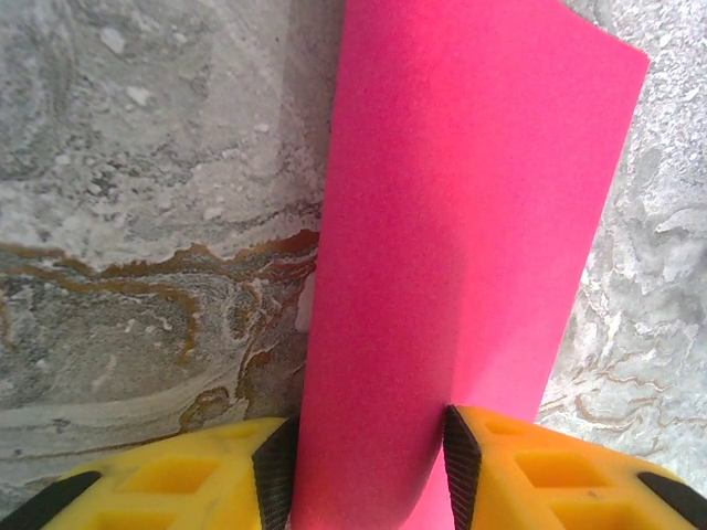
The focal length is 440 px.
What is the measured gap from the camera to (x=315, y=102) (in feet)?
0.232

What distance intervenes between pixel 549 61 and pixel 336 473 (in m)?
0.089

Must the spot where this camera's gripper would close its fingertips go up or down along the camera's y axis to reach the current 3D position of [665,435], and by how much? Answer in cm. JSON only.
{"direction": "down", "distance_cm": 4.4}

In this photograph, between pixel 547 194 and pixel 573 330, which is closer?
pixel 547 194

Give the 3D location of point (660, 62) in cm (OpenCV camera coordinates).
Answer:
(7.7, -5.2, 11.0)

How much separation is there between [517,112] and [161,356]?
78mm

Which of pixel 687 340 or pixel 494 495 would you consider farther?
pixel 687 340

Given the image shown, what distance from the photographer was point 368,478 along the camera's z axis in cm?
8.2

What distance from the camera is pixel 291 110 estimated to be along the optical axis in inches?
2.73

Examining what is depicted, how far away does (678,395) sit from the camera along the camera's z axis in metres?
0.191

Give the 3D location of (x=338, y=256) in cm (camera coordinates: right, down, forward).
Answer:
(-0.3, -0.1, 7.1)

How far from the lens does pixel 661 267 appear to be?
145 mm

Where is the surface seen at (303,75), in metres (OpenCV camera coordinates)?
(-0.009, -0.030, 0.068)

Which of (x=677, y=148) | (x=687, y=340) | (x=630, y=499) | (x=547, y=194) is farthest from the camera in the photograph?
(x=687, y=340)

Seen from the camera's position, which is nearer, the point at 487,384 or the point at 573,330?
the point at 487,384

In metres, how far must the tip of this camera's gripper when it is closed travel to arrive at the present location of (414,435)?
0.013

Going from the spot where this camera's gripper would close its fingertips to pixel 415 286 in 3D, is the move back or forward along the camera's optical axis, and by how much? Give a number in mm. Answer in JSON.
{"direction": "back", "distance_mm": 17}

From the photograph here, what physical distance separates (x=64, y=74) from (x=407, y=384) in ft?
0.230

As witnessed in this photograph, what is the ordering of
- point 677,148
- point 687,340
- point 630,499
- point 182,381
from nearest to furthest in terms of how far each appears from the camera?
point 630,499 < point 182,381 < point 677,148 < point 687,340

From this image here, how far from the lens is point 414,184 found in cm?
7.1

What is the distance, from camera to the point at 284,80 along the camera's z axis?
0.221 feet

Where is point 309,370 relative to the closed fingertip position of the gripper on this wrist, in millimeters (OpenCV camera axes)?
(-10, -16, -12)

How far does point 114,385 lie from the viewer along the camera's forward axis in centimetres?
7.0

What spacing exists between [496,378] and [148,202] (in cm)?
9.0

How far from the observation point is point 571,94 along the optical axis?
0.299ft

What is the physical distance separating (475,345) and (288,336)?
44 mm
